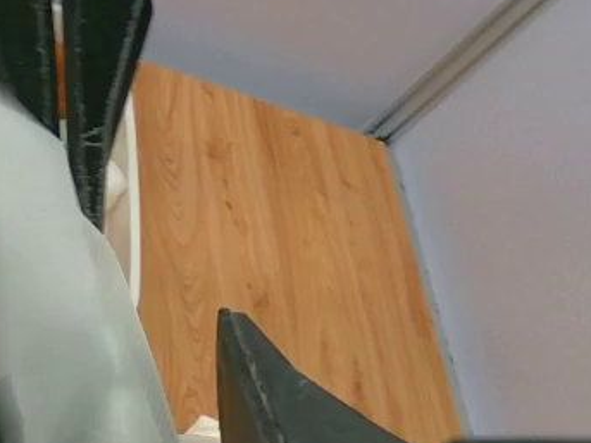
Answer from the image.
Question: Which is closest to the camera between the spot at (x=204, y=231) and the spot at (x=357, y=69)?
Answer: the spot at (x=204, y=231)

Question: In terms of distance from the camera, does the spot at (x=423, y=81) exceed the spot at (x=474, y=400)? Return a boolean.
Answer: true

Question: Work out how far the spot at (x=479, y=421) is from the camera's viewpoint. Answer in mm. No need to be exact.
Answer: roughly 844 mm

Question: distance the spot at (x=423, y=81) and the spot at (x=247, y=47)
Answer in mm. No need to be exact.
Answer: roughly 244 mm

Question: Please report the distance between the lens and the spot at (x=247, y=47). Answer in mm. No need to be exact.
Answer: roughly 915 mm

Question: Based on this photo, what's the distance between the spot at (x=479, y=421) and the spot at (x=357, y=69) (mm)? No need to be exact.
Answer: roughly 450 mm

